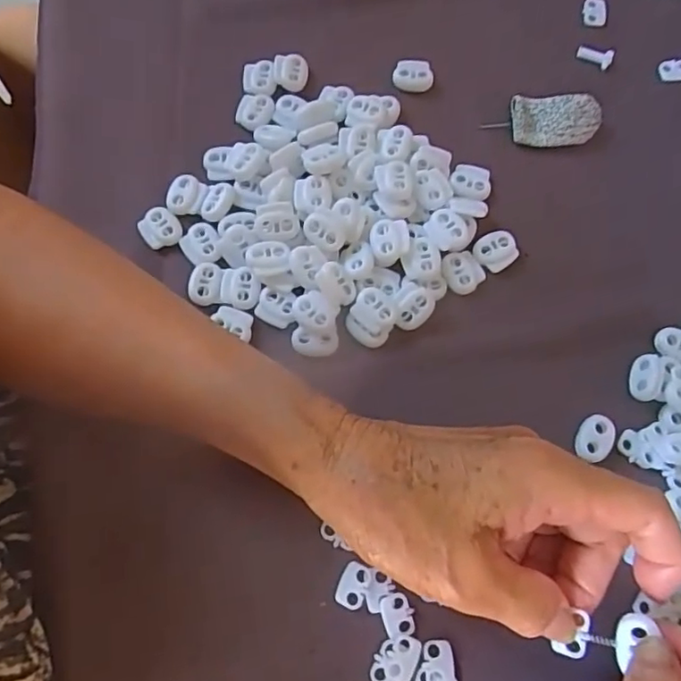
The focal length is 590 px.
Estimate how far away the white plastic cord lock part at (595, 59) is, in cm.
33.5
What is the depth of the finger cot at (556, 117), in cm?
31.8
